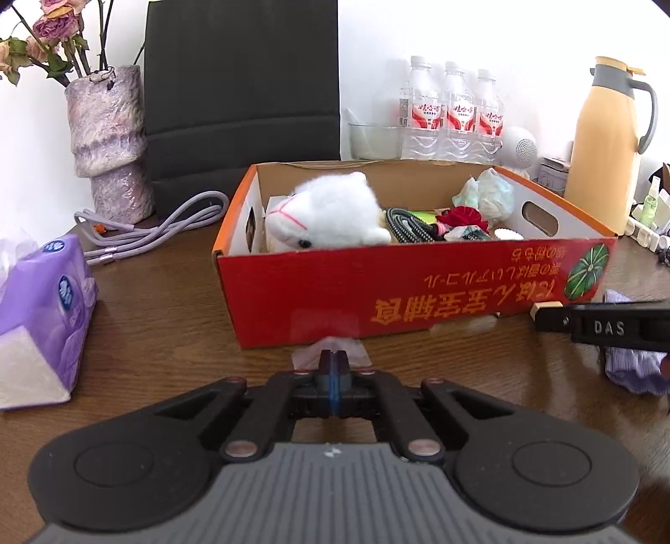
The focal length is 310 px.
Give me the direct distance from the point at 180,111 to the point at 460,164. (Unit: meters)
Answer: approximately 0.365 m
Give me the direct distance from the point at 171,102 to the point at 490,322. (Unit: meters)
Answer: approximately 0.418 m
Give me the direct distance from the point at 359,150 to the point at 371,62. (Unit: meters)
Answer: approximately 0.154 m
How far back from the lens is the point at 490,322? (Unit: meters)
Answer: approximately 0.211 m
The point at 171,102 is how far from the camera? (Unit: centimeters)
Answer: approximately 30.6 cm
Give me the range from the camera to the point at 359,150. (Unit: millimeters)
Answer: approximately 436 mm
